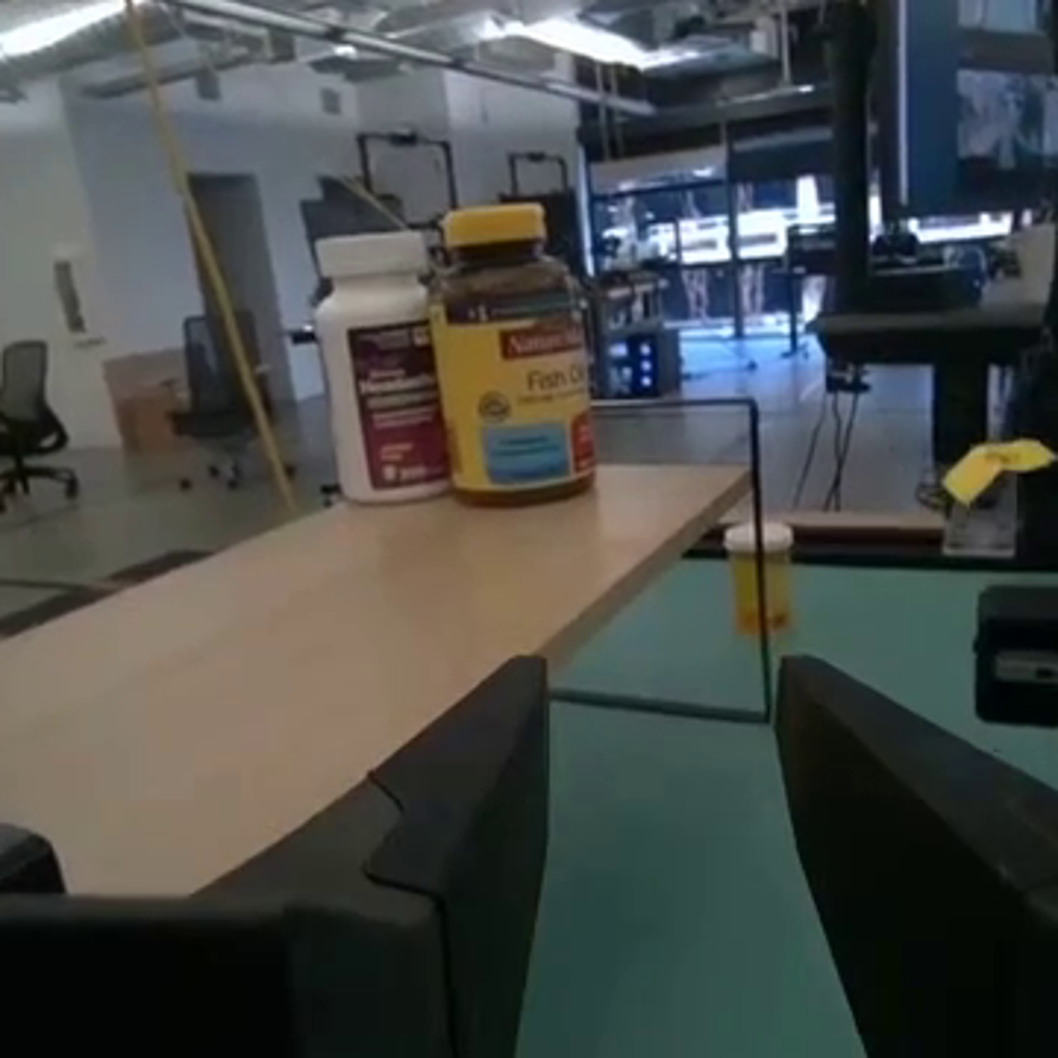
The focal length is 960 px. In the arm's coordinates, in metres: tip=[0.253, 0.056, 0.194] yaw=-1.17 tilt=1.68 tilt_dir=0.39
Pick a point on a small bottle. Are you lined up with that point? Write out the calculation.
Small bottle: at (506, 295)
Where the gripper would land if lowered straight down: below the image
Offset right in the image ≈ -0.038 m
Offset up in the image ≈ 0.341 m
Image right, in the arm's axes = (cos(yaw), sin(yaw)) = (cos(-1.17), sin(-1.17)) = (0.390, -0.921)
Image up, in the arm's axes = (-sin(yaw), cos(yaw)) = (0.921, 0.390)
Move = offset right · image right + offset up · image up = -0.038 · (0.390, -0.921) + 0.341 · (0.921, 0.390) = (0.299, 0.168) m
Target = tip + move = (0.253, 0.056) + (0.299, 0.168) = (0.552, 0.224) m
Distance to move = √(0.299² + 0.168²) = 0.343 m
Lined up (within 0.02 m)? 0.343 ≥ 0.02, so no
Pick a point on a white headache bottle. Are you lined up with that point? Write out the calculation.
White headache bottle: at (371, 312)
Where the gripper would land if lowered straight down: below the image
Offset right in the image ≈ -0.105 m
Offset up in the image ≈ 0.364 m
Image right, in the arm's axes = (cos(yaw), sin(yaw)) = (cos(-1.17), sin(-1.17)) = (0.390, -0.921)
Image up, in the arm's axes = (-sin(yaw), cos(yaw)) = (0.921, 0.390)
Move = offset right · image right + offset up · image up = -0.105 · (0.390, -0.921) + 0.364 · (0.921, 0.390) = (0.294, 0.239) m
Target = tip + move = (0.253, 0.056) + (0.294, 0.239) = (0.547, 0.295) m
Distance to move = √(0.294² + 0.239²) = 0.379 m
Lined up (within 0.02 m)? 0.379 ≥ 0.02, so no
